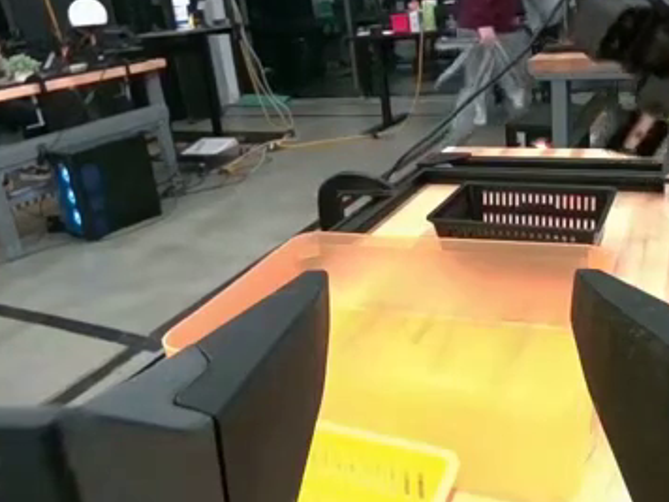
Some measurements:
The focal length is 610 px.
Keeping the gripper fixed, to line up with it the yellow basket at 378,478 would have to be pushed in this view to the right.
Pushing the orange bin at 453,371 to the yellow basket at 378,478 moves it, in depth from the camera, closer
